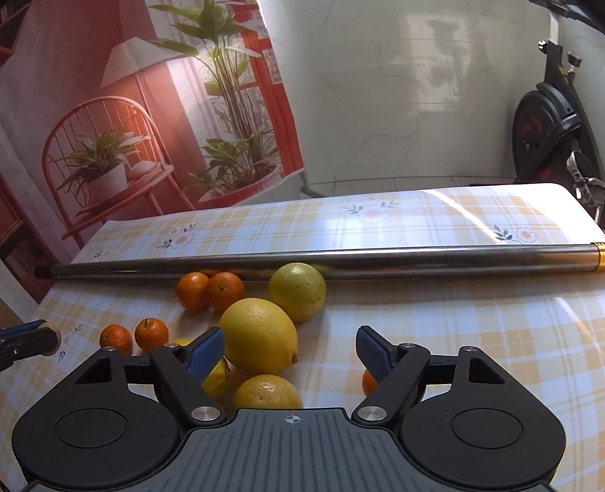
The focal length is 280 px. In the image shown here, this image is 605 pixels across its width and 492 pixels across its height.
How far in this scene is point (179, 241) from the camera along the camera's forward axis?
397 mm

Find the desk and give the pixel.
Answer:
(473,322)

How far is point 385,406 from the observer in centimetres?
6.0

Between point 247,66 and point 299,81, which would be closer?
point 247,66

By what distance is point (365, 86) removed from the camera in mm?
1014

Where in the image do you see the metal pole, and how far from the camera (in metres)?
[340, 259], 0.247 metres

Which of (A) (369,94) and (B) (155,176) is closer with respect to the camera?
(B) (155,176)

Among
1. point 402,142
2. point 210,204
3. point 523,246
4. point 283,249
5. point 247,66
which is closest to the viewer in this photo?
point 523,246

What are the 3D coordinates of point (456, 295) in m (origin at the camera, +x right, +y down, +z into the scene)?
(0.143, 0.027, 0.213)

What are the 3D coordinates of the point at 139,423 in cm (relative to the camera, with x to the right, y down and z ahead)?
(-3.4, 3.5, 4.9)

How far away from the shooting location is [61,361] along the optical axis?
0.272 metres

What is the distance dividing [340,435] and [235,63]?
1.055 meters

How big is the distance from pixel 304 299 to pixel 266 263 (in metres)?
0.065

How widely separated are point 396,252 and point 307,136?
114.6 cm

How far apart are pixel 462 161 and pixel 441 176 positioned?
141 millimetres

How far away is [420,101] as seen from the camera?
3.270ft

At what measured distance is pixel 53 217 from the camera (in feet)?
2.268

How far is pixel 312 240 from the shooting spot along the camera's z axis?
0.320 meters

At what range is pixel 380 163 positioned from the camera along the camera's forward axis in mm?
1250
